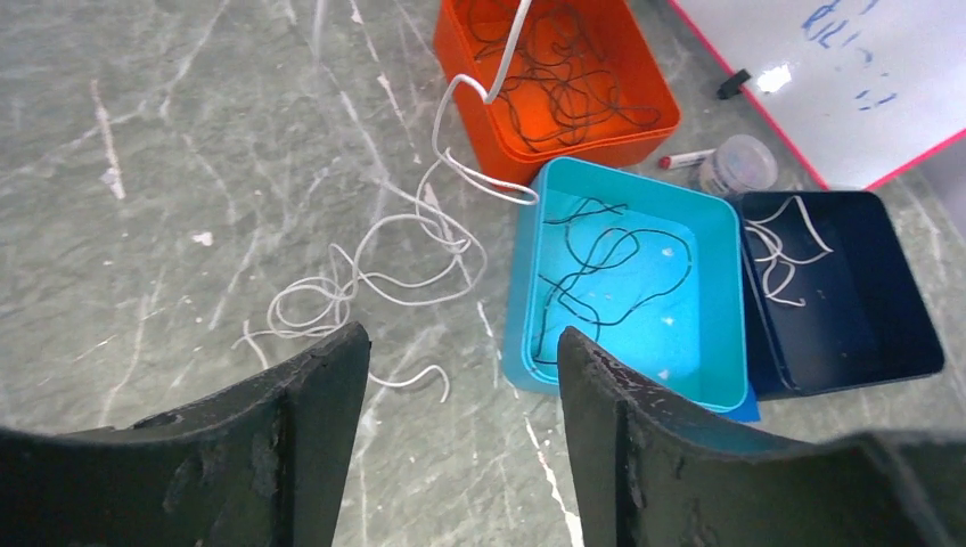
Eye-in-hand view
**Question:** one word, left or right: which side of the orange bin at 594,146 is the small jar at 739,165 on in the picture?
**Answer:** Right

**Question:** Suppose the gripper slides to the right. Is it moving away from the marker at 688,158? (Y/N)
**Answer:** N

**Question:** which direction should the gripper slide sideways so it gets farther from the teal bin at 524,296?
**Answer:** Left

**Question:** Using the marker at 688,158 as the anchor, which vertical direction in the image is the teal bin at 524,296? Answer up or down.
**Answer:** Down

